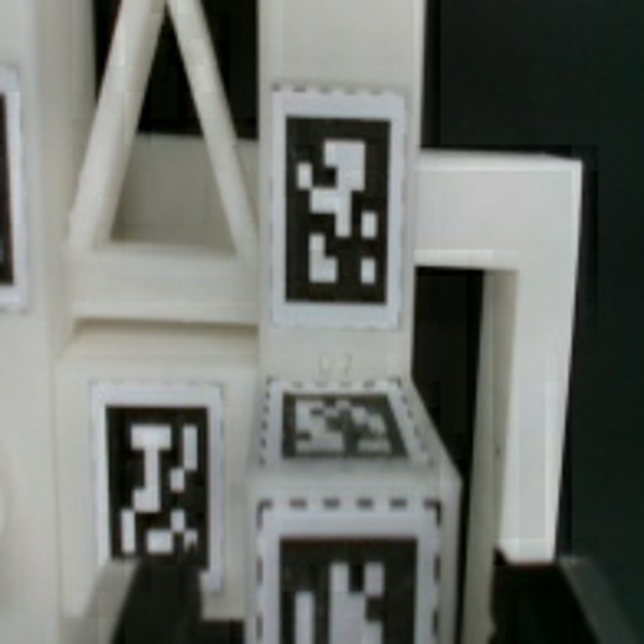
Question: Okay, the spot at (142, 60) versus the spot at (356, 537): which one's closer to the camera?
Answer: The spot at (356, 537).

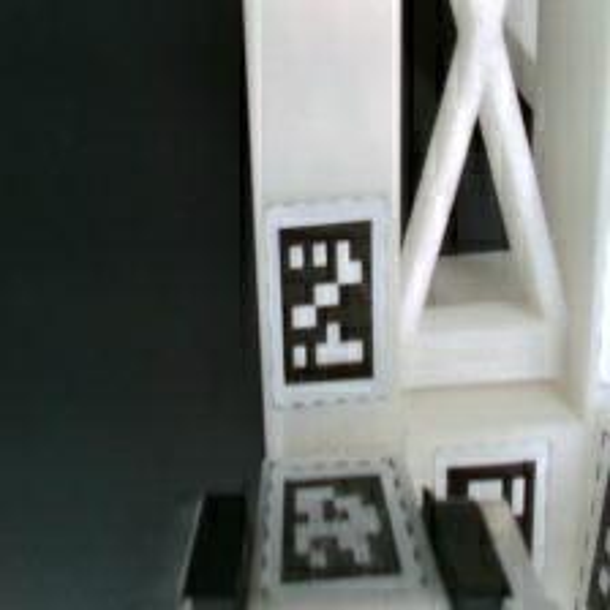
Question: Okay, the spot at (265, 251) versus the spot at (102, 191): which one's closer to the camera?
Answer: The spot at (265, 251).

